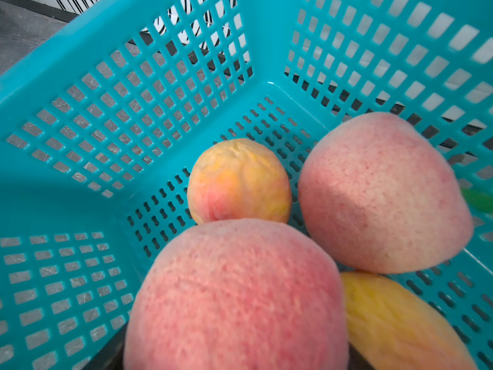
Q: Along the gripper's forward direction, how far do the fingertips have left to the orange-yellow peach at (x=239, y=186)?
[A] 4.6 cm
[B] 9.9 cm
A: A
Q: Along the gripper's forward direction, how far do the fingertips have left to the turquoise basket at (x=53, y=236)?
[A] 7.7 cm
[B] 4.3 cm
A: B
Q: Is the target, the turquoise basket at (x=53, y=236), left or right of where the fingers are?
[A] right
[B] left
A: B
